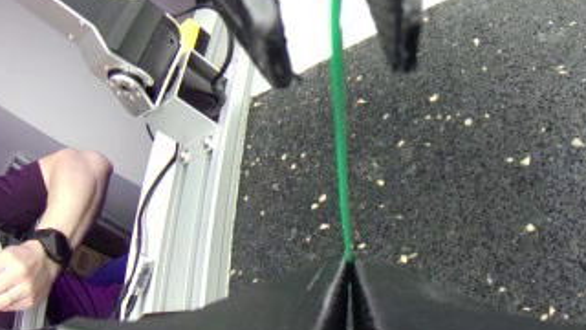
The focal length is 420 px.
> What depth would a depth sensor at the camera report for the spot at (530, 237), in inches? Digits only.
7.4
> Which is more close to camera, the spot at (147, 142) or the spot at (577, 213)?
spot at (577, 213)
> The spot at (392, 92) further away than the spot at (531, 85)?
yes
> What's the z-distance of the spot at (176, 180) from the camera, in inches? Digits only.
16.4
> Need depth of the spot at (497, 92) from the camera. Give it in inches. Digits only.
9.4
